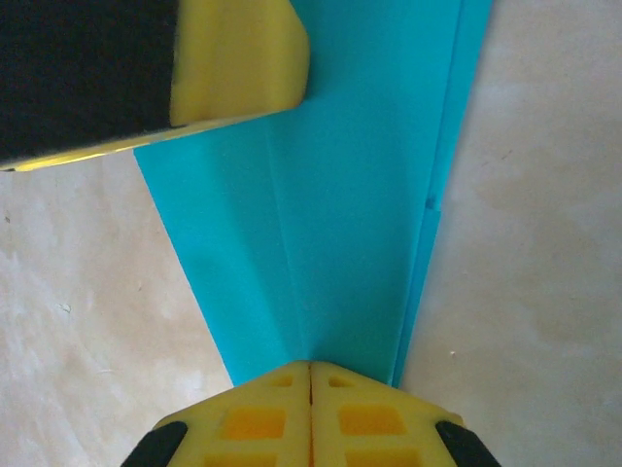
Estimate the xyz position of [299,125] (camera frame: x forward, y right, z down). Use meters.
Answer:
(0.089, -0.003, -0.026)

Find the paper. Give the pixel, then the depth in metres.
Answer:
(340, 215), 0.087 metres

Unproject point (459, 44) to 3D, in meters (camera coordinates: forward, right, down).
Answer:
(0.071, 0.028, -0.036)

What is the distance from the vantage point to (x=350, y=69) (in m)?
0.081

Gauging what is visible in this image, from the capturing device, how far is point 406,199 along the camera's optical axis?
3.13 inches

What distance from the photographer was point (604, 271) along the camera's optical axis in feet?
0.211

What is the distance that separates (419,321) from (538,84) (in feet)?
0.164

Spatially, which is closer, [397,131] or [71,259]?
[397,131]

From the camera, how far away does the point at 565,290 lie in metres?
0.067

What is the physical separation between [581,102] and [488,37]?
0.80 inches

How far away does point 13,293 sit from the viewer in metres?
0.173

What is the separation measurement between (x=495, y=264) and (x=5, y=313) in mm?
210

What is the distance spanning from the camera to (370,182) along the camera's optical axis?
83mm

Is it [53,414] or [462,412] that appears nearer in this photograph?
[462,412]

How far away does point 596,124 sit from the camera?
0.063m

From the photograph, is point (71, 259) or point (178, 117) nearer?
point (178, 117)

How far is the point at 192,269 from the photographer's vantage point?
113 millimetres

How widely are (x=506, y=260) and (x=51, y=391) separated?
18.4cm
